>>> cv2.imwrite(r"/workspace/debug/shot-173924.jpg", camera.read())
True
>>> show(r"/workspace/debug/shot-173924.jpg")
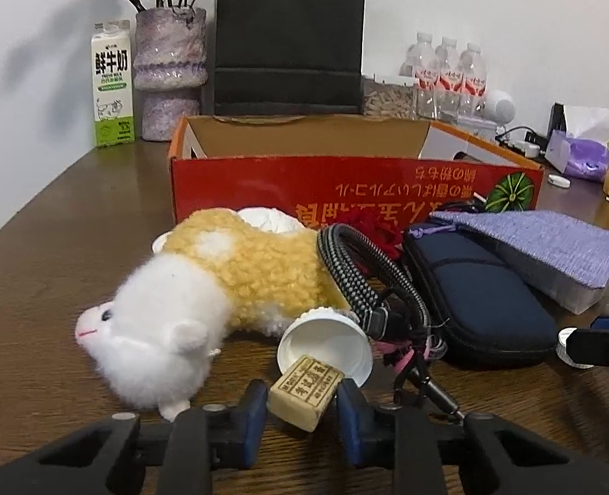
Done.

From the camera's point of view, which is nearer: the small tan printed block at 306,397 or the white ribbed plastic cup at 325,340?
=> the small tan printed block
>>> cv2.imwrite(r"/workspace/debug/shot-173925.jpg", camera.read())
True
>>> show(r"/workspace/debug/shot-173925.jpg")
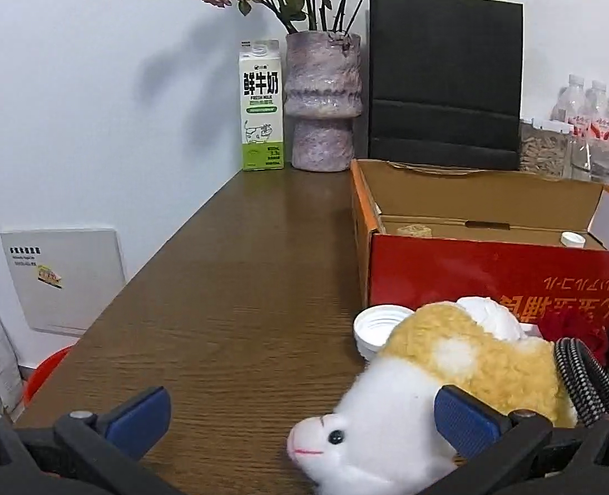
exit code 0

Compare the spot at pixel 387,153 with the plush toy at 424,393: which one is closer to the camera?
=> the plush toy at 424,393
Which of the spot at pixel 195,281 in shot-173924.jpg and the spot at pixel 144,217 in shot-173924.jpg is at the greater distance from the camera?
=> the spot at pixel 144,217 in shot-173924.jpg
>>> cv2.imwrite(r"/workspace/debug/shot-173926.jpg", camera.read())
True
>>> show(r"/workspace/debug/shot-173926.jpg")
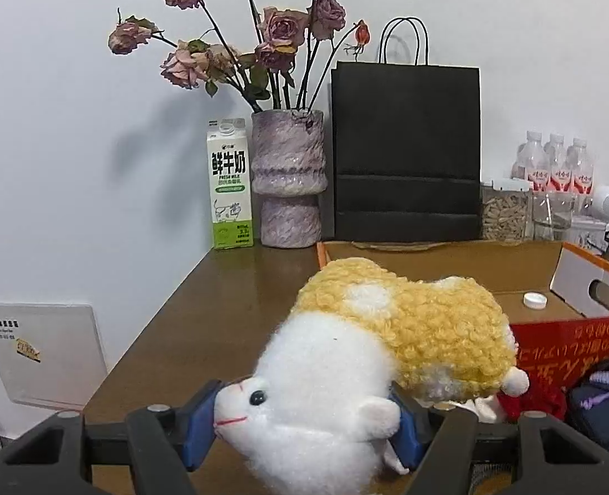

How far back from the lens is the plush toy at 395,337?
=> 14.9 centimeters
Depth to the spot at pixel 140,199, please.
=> 83.3 centimeters
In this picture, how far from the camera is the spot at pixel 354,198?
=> 70.2 centimeters
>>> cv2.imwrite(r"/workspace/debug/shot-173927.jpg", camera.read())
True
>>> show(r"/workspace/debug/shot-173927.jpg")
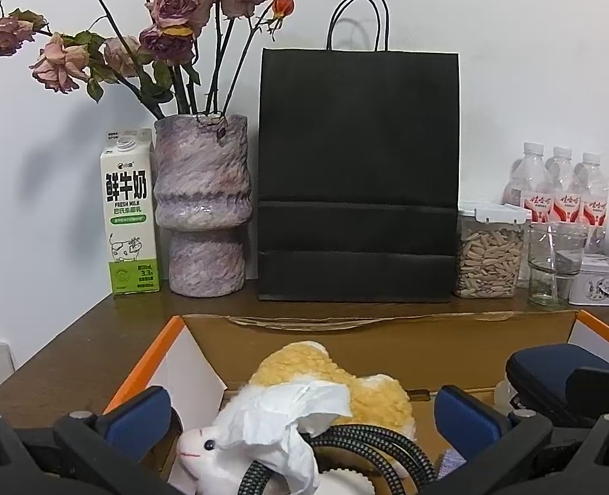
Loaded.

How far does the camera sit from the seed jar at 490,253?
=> 52.2 centimeters
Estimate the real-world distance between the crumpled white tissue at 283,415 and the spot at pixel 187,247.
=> 40.7 centimeters
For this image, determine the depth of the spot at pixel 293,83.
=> 49.3 centimeters
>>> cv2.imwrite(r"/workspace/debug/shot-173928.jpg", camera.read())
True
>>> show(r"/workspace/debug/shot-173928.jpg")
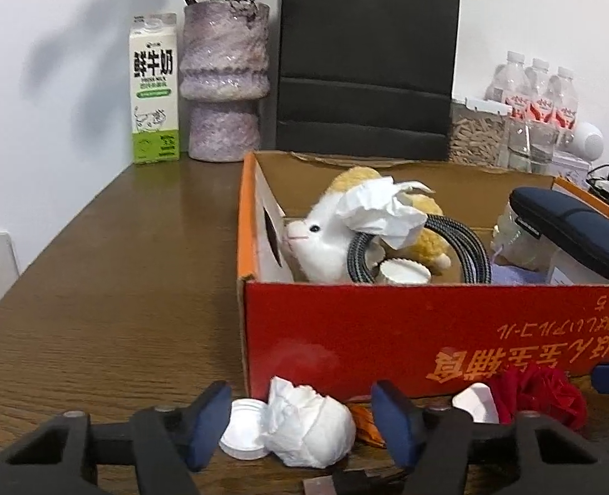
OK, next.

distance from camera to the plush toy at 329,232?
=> 26.5 centimeters
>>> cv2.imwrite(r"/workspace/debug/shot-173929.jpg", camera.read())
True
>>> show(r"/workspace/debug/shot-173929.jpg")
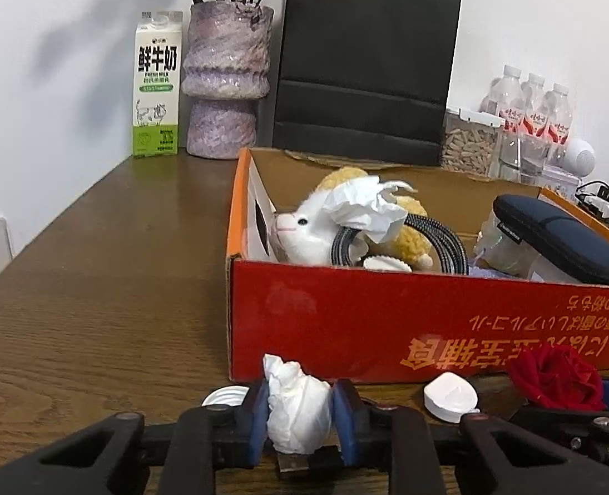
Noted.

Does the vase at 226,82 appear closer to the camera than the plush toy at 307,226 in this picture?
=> no
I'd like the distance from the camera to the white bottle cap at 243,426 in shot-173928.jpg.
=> 16.8 centimeters
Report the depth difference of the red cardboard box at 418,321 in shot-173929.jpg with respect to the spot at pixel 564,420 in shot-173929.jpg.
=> 6.1 centimeters
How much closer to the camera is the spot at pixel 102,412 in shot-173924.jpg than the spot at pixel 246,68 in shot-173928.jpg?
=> 37.7 centimeters
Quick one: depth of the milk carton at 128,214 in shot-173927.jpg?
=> 53.9 centimeters
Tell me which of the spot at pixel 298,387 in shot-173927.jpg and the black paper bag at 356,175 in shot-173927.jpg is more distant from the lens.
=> the black paper bag at 356,175 in shot-173927.jpg
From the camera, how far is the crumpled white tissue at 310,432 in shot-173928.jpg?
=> 15.6 centimeters
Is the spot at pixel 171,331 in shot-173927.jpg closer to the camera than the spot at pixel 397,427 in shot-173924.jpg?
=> no
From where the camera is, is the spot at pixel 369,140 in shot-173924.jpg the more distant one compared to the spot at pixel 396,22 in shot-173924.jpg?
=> no
